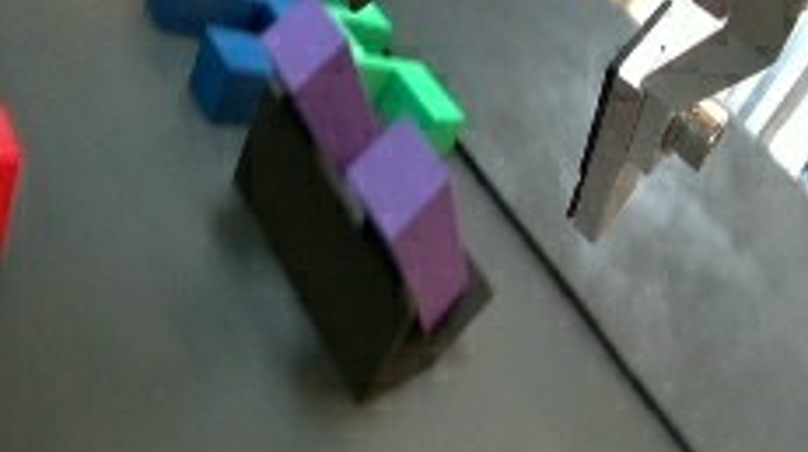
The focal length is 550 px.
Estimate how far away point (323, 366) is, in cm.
24.9
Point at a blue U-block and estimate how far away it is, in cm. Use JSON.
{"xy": [232, 75], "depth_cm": 30.4}
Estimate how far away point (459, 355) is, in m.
0.31
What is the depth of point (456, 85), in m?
0.51
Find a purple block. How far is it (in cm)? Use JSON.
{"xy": [407, 190], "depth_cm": 21.1}
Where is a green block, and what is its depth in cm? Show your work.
Location: (410, 89)
Endpoints: (389, 84), (458, 125)
Apparent span = √((458 - 389)² + (125 - 84)²) = 80 px
True span ≈ 6.1 cm
Distance from the camera = focal length × true span / apparent span = 550 × 6.1 / 80 = 41.9 cm
